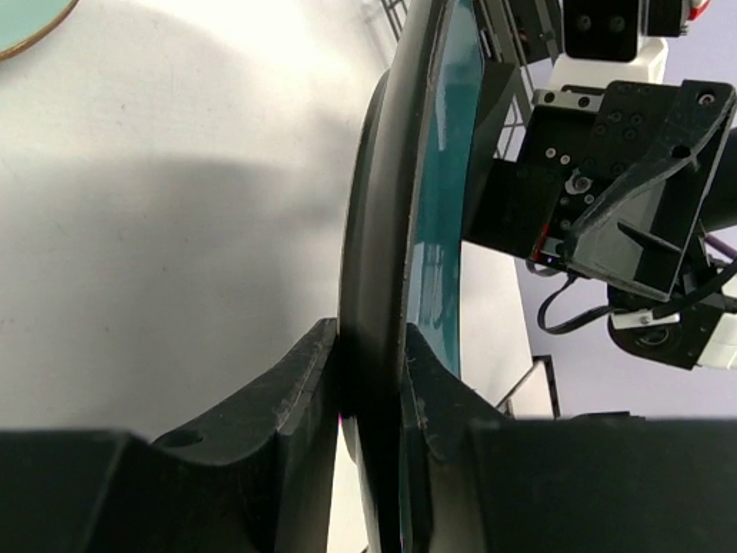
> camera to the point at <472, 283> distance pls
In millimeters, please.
The camera is separated from the point at <472, 283> by 601 mm.
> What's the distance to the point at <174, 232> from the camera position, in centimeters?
The depth of the point at <174, 232> is 26.2 cm.
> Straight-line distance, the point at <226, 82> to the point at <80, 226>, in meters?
A straight line from the point at <226, 82> to the point at <80, 226> would be 0.128 m long.
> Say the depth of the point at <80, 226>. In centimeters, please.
The point at <80, 226> appears at a camera distance of 22.1 cm.
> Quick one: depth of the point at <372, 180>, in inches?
The point at <372, 180> is at a depth of 4.8 in.
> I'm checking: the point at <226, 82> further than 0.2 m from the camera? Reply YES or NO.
YES
